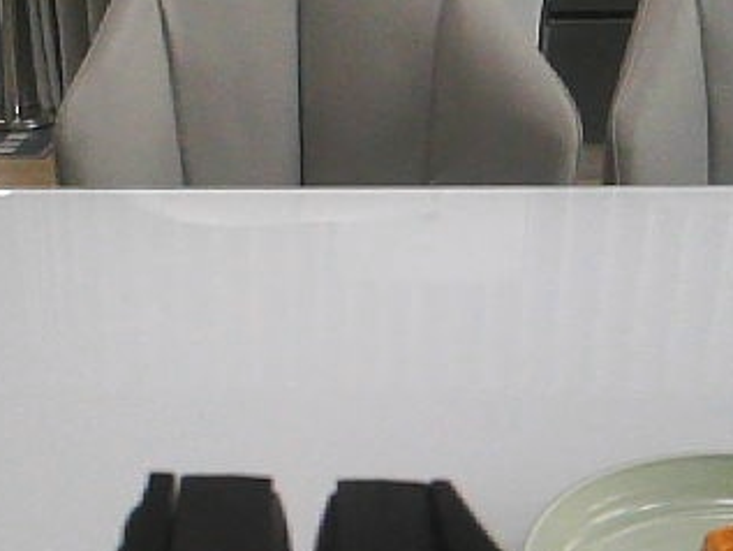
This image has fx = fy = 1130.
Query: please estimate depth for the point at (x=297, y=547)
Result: Roughly 44.6 centimeters from the viewpoint.
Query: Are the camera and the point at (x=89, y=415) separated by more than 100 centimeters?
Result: no
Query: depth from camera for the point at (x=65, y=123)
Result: 101.7 centimeters, roughly.
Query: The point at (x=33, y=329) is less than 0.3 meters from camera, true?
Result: no
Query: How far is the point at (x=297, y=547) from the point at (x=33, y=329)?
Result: approx 26.2 centimeters
